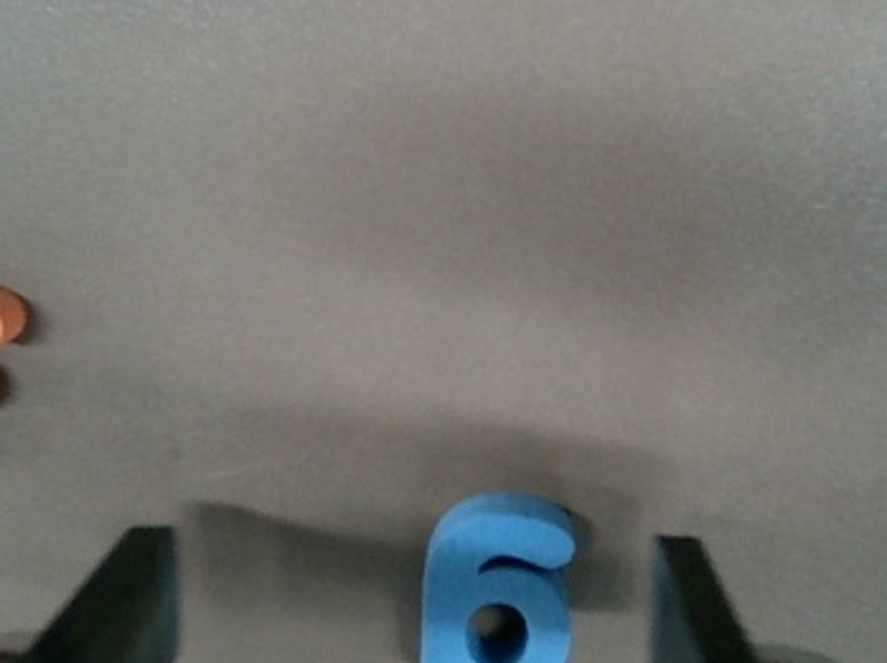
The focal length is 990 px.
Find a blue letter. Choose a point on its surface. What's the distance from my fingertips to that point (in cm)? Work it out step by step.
Where the fingertips would meet: pixel (413, 596), depth ≈ 16.4 cm
Blue letter: pixel (499, 549), depth ≈ 15.2 cm
Ahead = object depth − fingertip depth = 15.2 − 16.4 = -1.2 cm
Right of the fingertips ≈ 1.4 cm
Down from the fingertips ≈ -1.2 cm
Total distance = √(ahead² + right² + down²) = √((-1.2)² + 1.4² + (-1.2)²) = 2.2 cm
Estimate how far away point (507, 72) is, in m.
0.147
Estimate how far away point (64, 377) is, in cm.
15.7
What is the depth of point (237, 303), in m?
0.154
